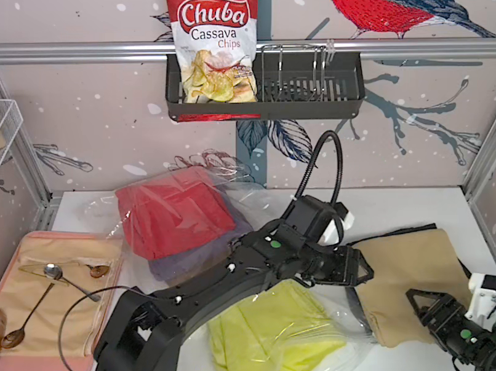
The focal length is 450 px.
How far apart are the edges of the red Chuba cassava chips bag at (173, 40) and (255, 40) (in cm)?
15.7
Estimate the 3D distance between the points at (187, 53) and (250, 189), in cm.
43.0
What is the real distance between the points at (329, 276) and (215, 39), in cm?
48.8
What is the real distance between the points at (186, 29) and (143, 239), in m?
0.456
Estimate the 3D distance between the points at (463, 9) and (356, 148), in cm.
39.3
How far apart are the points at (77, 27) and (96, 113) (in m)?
0.214
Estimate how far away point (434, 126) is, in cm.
115.7
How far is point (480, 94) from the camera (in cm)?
108.6
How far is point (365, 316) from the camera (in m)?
0.934
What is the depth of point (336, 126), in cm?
115.7
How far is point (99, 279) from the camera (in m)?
1.041
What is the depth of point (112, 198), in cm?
113.8
